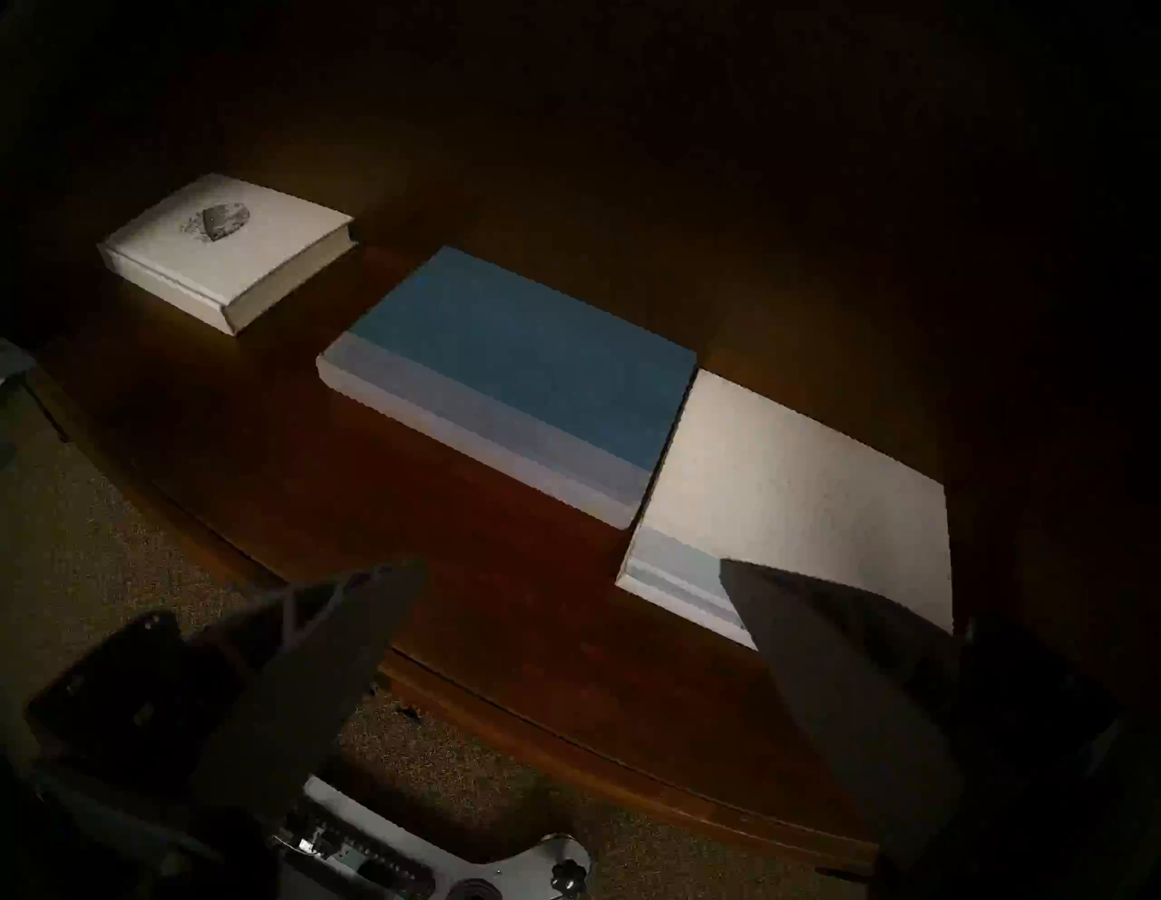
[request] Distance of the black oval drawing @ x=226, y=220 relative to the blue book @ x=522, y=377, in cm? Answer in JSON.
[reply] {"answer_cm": 35}
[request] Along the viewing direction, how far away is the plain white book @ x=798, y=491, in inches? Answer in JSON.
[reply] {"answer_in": 12}
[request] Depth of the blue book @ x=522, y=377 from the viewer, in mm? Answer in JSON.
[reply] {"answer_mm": 310}
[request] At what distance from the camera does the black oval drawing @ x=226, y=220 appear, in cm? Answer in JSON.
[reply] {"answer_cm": 36}
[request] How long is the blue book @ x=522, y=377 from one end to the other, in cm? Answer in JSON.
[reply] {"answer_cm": 24}
